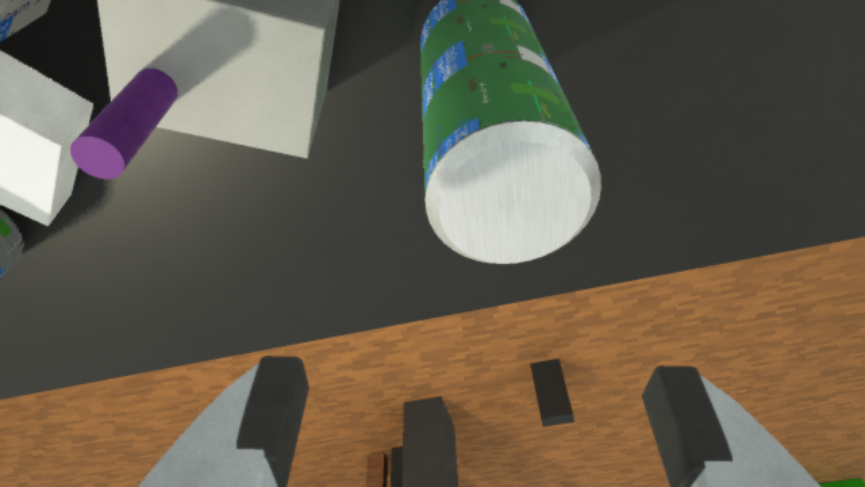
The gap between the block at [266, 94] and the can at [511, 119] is 1.6 inches.
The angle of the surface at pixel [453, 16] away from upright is 0 degrees.
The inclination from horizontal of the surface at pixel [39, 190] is 27 degrees.
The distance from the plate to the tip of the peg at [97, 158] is 2.0 inches.
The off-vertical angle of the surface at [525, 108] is 0 degrees.
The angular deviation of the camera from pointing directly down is 41 degrees.
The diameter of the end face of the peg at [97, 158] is 0.6 inches.
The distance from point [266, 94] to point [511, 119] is 4.3 inches.
